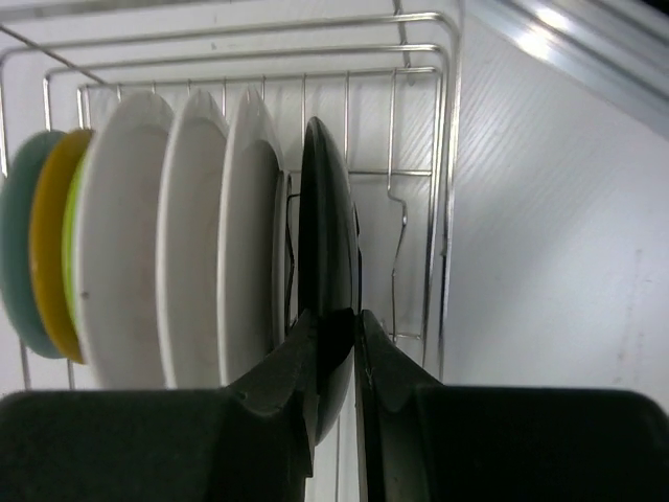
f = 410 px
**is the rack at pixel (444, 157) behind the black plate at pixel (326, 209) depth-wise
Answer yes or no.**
yes

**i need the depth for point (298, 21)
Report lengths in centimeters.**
The camera is 29.1cm from point (298, 21).

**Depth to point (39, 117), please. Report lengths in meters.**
Its depth is about 0.376m.

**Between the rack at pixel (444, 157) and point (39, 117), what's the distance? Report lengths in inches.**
It comes to 14.4in.

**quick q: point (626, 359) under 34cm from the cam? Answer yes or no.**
yes

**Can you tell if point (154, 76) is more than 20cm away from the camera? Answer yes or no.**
yes

